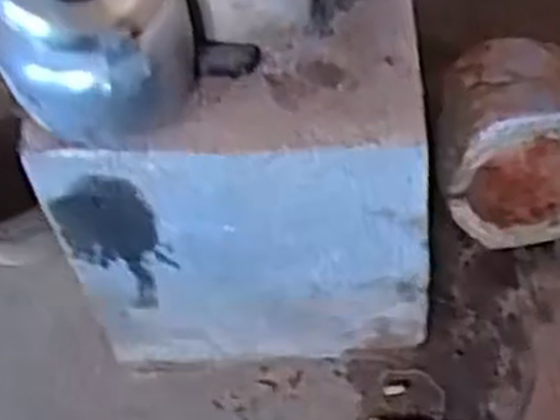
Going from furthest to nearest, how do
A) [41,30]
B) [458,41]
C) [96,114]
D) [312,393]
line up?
[458,41] > [312,393] > [96,114] > [41,30]

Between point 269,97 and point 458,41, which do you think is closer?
point 269,97

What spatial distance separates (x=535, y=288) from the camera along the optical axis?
3.878 feet

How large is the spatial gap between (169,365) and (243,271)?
216 mm

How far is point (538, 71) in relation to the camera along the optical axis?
45.01 inches

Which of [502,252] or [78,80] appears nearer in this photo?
[78,80]

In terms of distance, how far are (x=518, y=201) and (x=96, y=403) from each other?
22.13 inches

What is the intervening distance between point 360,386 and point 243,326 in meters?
0.155

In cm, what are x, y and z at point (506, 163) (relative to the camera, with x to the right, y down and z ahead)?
(28.4, -5.8, 125.0)

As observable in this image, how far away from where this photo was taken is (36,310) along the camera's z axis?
1224mm

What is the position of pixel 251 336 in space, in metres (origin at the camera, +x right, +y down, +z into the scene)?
(-0.032, 0.142, 1.137)

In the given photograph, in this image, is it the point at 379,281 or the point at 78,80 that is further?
the point at 379,281

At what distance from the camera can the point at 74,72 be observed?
79.0 centimetres

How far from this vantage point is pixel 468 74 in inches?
46.04

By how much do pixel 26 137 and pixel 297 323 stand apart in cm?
38.6

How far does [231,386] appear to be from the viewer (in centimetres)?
116.5

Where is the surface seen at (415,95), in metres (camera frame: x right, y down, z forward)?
(0.117, -0.100, 0.871)

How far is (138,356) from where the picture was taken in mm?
1168

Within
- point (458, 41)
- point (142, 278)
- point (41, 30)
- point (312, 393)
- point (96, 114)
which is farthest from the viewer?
point (458, 41)

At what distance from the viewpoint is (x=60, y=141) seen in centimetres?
85.3

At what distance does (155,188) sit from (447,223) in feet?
1.417

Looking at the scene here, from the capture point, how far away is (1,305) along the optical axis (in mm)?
1221

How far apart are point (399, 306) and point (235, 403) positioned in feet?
0.735
